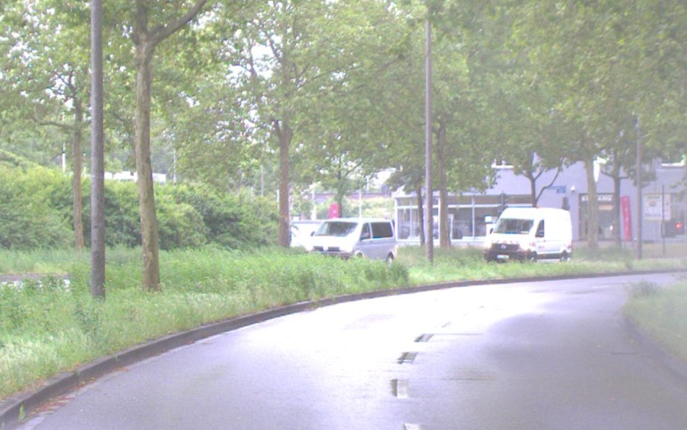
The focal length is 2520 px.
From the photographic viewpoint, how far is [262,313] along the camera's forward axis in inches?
1555

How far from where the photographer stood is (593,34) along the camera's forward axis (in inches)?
2086

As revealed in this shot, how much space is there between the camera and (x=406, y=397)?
73.2 feet

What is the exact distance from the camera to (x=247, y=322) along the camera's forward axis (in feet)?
123

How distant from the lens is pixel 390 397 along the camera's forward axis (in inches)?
879

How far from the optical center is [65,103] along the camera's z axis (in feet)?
259

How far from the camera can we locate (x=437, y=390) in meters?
23.7
